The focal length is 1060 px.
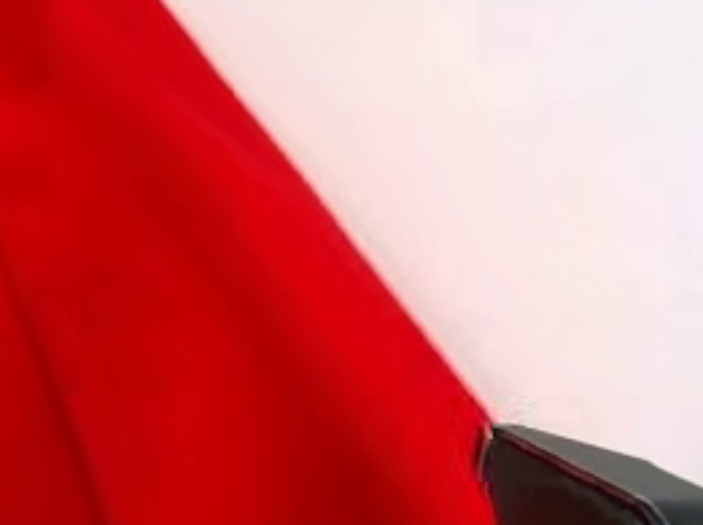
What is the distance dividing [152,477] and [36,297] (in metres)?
0.042

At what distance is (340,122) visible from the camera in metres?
0.202

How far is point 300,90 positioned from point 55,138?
4.8 cm

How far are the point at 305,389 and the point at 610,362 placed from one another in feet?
0.156

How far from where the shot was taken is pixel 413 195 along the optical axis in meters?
0.191

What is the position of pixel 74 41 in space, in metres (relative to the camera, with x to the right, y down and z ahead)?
(-0.054, -0.043, 0.204)

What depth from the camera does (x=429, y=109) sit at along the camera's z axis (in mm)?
207

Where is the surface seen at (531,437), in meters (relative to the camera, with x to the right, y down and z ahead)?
(0.016, 0.016, 0.098)

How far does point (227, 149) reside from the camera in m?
0.189

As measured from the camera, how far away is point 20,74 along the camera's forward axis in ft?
0.664

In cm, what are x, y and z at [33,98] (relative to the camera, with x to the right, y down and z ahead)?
(-6.1, -3.2, 19.9)

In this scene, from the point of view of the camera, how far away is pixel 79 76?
7.87 inches

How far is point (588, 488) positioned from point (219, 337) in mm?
94

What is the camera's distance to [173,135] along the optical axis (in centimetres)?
19.0

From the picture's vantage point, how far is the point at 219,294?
172 millimetres

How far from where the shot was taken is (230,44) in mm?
216
